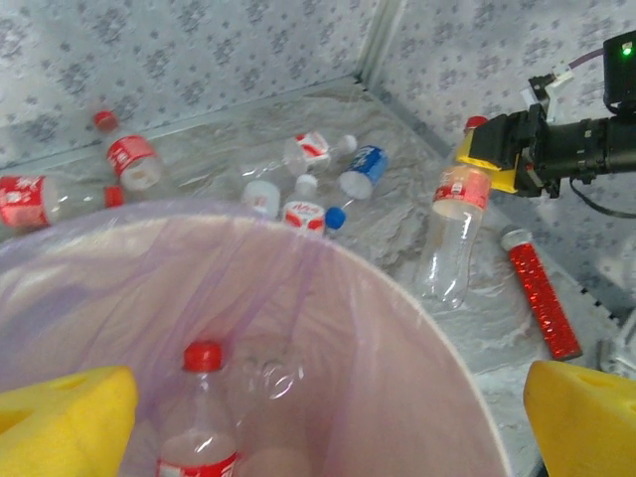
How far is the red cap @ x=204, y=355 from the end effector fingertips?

~240 mm.

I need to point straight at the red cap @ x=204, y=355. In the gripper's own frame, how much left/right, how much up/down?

Left by 97 mm / down by 143 mm.

